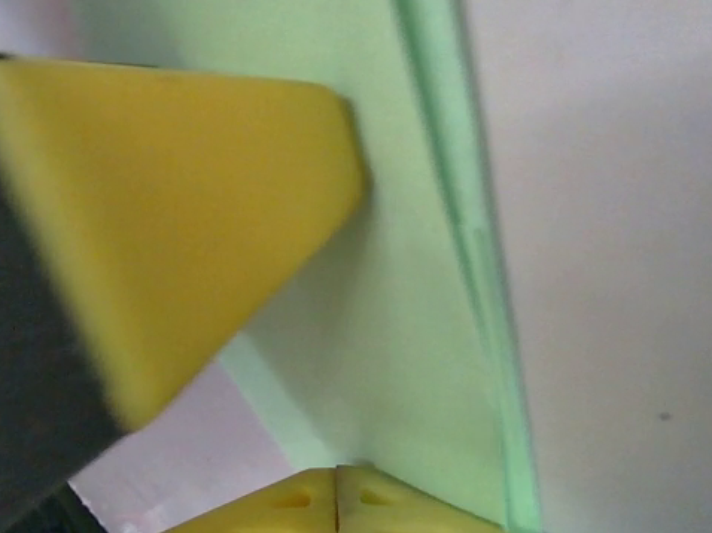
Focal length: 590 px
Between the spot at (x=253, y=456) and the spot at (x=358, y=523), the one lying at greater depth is the spot at (x=253, y=456).
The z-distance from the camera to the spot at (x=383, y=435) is 8.9 cm.
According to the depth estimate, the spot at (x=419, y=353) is 7.8 cm from the camera.
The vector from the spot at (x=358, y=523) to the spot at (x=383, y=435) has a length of 2.0 cm.
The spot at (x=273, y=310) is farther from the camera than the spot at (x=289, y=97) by 3.8 cm.
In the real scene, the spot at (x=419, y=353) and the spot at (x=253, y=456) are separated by 6.7 cm, point to point.
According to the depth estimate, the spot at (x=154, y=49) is 10.3 cm from the camera.
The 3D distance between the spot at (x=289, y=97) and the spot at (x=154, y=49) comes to 5.1 cm.
